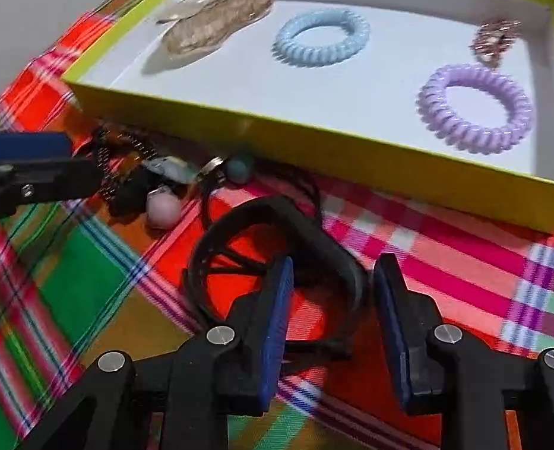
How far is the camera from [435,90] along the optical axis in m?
0.149

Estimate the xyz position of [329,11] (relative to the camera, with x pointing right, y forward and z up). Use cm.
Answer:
(3.0, 19.8, 13.2)

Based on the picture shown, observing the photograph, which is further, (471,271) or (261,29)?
(261,29)

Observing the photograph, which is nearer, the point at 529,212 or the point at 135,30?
the point at 529,212

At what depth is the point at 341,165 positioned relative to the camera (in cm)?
13.5

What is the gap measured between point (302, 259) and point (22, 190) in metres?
0.116

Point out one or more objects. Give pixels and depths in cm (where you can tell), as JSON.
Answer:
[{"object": "black band", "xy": [323, 248]}, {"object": "yellow tray", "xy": [334, 146], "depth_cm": 12.6}]

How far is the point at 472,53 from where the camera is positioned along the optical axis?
0.166 metres

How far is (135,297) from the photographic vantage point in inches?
5.63

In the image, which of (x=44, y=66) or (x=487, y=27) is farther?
(x=44, y=66)

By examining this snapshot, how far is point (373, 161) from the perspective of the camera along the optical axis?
0.406ft

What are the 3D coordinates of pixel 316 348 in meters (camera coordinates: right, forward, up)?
(0.012, 0.113, -0.040)

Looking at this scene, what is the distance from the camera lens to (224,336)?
8.4 cm

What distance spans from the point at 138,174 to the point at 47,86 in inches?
7.23

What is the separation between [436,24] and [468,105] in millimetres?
76

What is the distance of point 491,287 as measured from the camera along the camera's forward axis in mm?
112

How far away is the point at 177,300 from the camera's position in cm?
13.9

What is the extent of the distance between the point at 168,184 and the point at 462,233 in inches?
4.85
